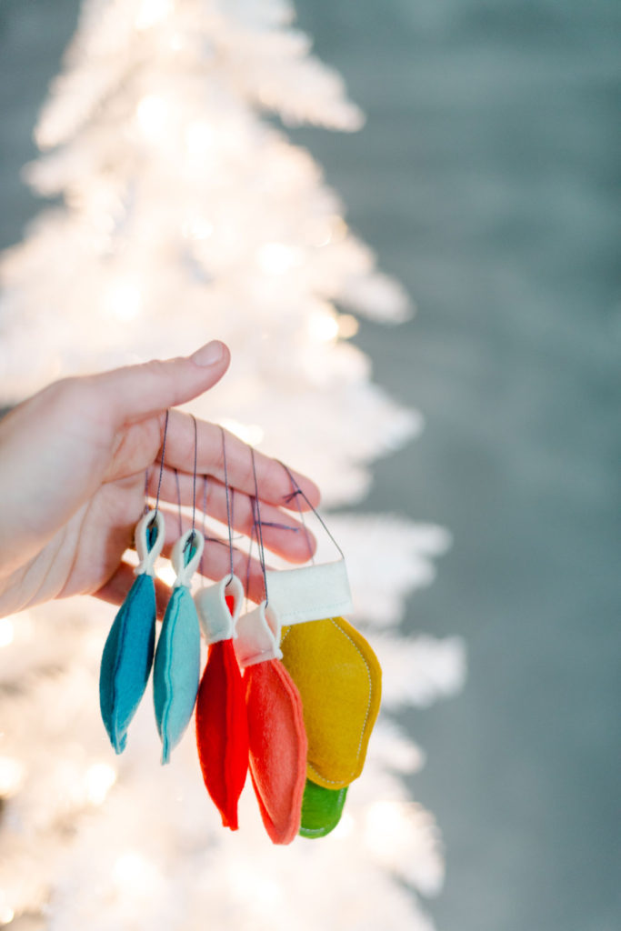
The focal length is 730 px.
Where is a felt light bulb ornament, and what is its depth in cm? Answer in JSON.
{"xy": [223, 691], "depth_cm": 23.9}
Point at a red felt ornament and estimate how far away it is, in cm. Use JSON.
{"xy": [272, 726], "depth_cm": 23.8}
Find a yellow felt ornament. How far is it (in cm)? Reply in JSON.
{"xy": [335, 695], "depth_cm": 25.0}
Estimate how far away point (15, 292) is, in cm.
35.4
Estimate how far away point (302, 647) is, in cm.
25.6
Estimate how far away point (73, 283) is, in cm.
35.4
